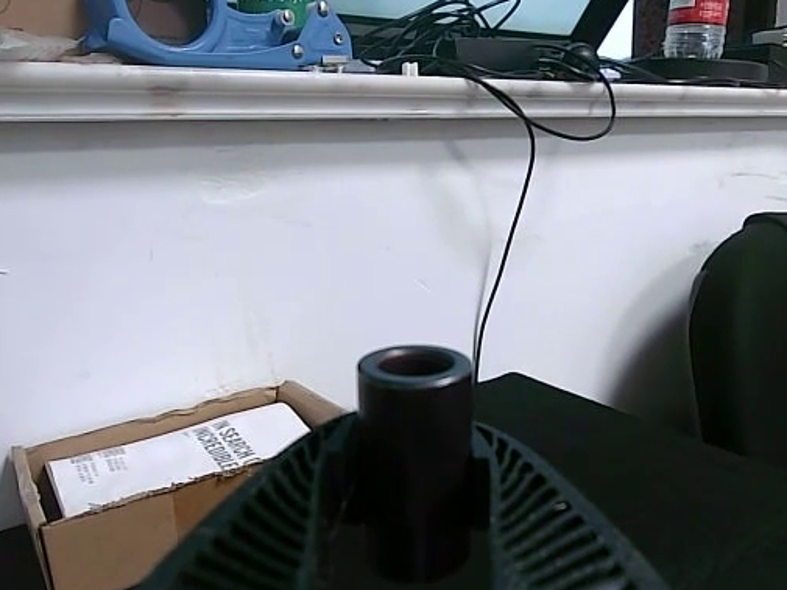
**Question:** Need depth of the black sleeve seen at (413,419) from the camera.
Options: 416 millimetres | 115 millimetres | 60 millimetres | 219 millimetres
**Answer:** 115 millimetres

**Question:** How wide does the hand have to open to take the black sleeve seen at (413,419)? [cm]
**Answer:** 2.0 centimetres.

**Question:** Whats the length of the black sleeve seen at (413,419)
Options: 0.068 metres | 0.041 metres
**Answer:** 0.041 metres

